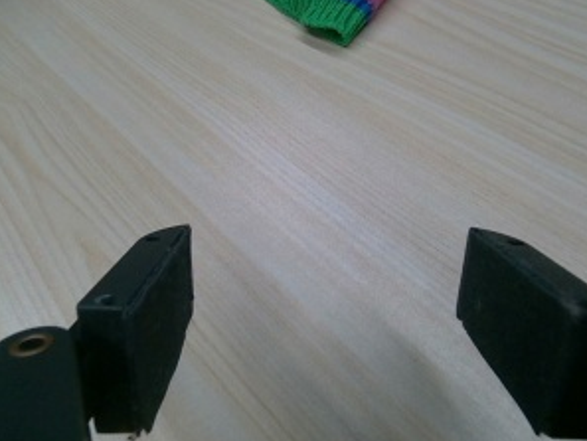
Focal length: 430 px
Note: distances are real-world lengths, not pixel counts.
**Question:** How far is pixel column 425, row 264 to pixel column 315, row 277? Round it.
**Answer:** 3 cm

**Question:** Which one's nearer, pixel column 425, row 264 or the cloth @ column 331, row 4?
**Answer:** Pixel column 425, row 264

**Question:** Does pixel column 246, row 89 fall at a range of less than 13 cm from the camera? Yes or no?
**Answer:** No

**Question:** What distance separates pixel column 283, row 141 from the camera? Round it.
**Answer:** 17 cm

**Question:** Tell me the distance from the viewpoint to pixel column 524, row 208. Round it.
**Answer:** 14 cm

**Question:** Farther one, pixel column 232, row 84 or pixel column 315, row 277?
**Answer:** Pixel column 232, row 84

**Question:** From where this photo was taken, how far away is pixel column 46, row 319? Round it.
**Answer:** 14 cm

